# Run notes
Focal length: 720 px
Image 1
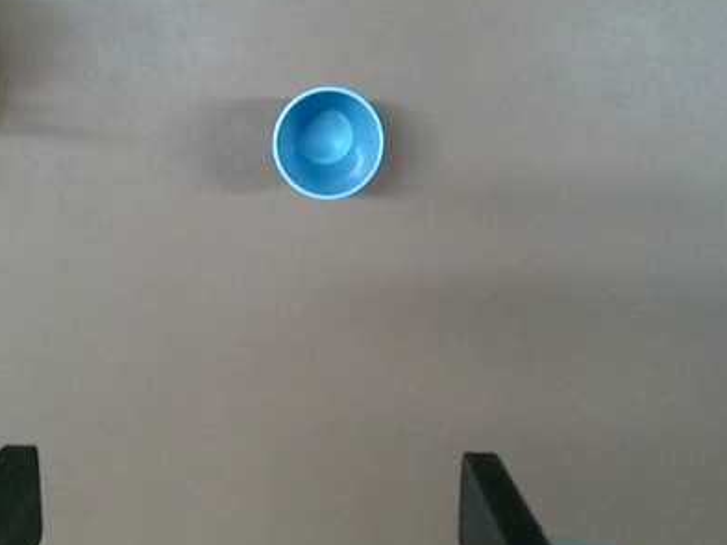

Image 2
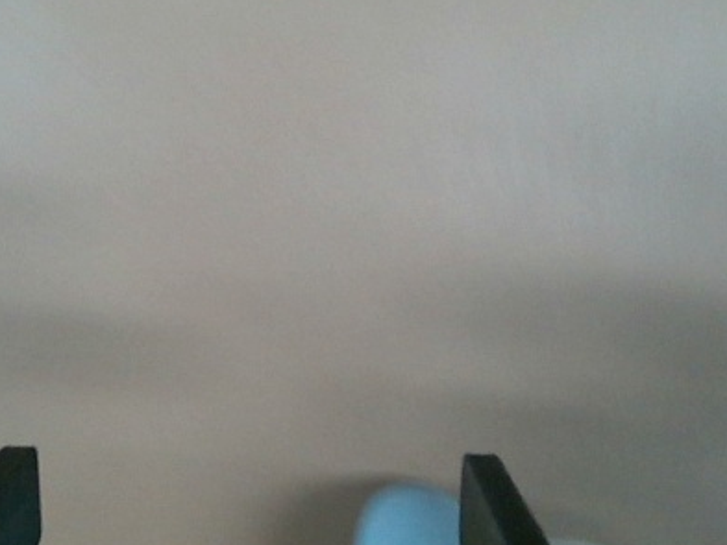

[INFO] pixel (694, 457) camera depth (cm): 41.3
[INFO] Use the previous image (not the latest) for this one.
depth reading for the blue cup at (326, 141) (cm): 60.1
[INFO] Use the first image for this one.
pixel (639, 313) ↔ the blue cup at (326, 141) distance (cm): 31.9
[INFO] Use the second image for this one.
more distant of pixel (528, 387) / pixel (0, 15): pixel (528, 387)
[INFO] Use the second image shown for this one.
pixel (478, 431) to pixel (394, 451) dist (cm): 4.6
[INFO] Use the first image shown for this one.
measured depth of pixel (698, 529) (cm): 72.6
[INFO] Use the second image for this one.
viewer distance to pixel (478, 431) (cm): 39.7
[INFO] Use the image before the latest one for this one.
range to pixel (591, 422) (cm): 68.9
